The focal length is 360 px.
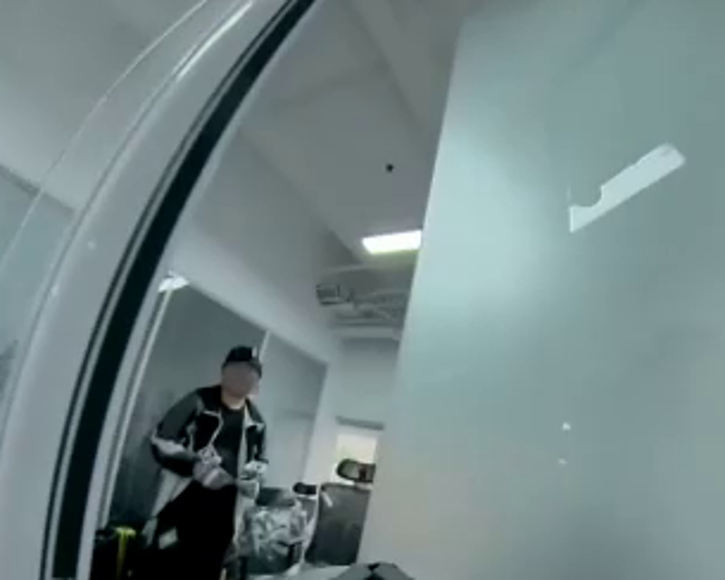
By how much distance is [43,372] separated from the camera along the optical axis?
19.8 centimetres

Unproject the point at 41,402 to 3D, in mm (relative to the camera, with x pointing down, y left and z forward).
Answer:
(63, 222, 189)

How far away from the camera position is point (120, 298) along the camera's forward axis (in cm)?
24.2

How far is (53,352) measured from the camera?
0.205m

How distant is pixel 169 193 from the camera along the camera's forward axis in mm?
289

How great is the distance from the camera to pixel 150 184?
0.904 ft

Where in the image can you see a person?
[215,462]

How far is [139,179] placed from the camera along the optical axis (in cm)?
27.7

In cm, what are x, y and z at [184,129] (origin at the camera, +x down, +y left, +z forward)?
(-15.0, 15.5, 30.5)

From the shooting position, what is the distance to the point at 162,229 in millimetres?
277

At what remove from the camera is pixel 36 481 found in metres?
0.164
